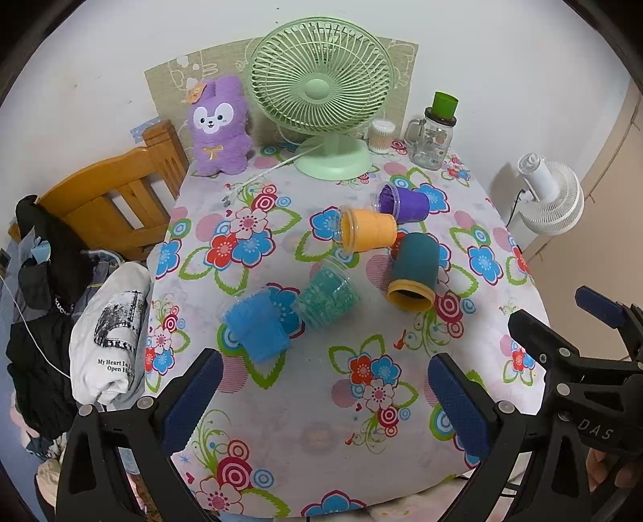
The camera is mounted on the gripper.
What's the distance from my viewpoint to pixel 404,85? 0.429 m or so.
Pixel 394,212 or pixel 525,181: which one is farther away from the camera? Pixel 525,181 is the more distant one.
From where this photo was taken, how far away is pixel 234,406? It's about 0.278 m away.
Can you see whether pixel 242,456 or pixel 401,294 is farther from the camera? Pixel 401,294, I'd say.
